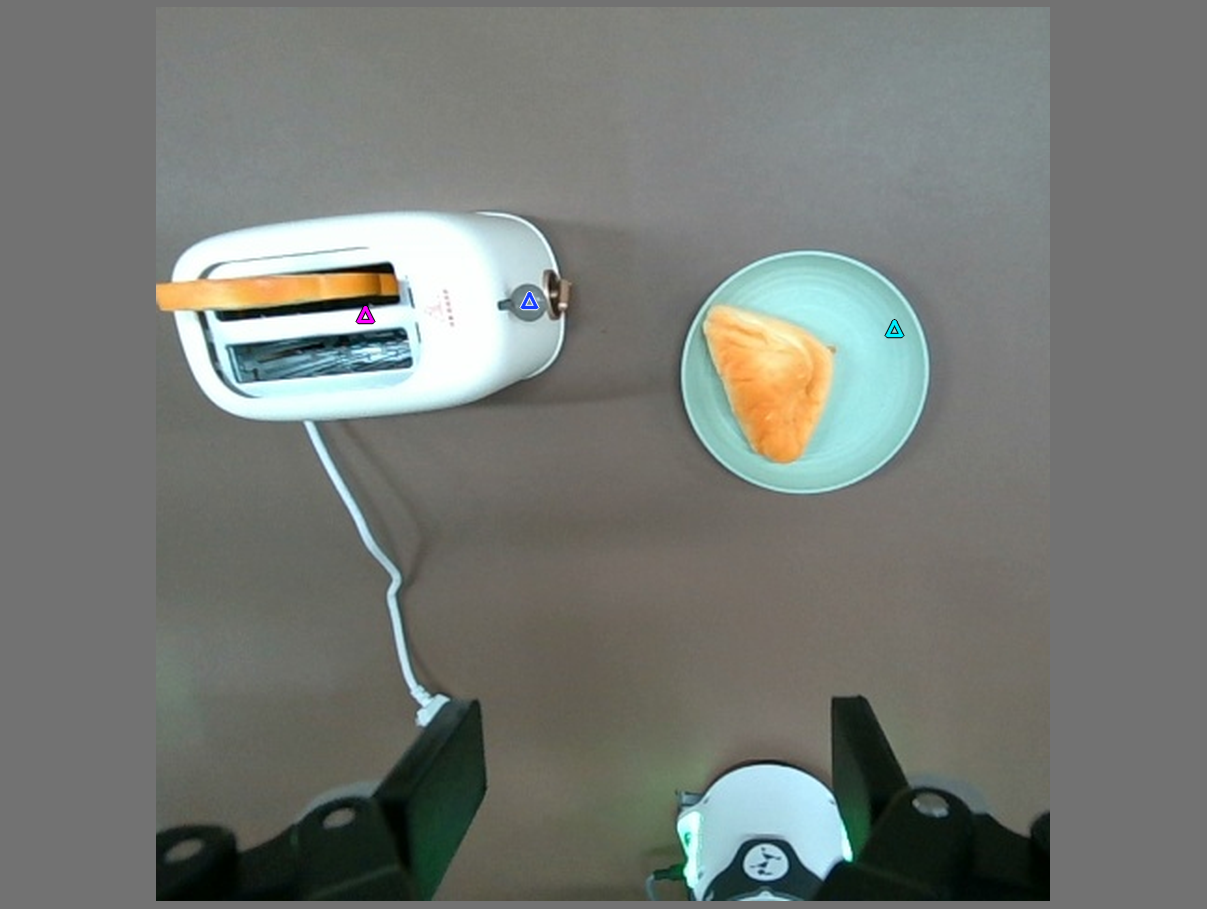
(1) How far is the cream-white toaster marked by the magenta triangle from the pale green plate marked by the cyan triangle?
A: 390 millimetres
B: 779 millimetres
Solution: A: 390 millimetres
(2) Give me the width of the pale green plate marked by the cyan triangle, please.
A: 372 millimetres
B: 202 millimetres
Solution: B: 202 millimetres
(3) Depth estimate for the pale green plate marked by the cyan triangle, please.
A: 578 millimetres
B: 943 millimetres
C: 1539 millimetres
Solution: A: 578 millimetres
